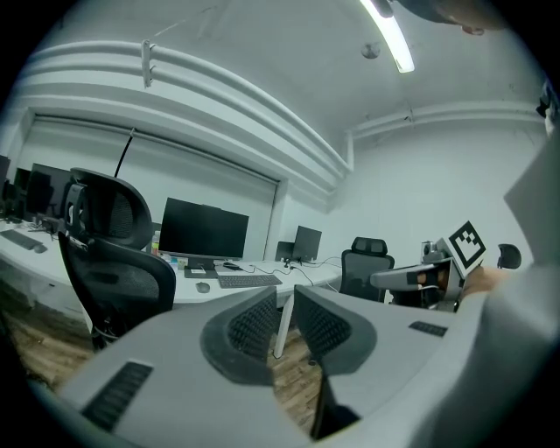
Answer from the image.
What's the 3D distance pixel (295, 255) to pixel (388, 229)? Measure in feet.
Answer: roughly 4.3 feet
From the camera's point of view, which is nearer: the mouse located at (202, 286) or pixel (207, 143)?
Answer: the mouse located at (202, 286)
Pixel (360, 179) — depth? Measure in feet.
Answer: roughly 6.2 feet
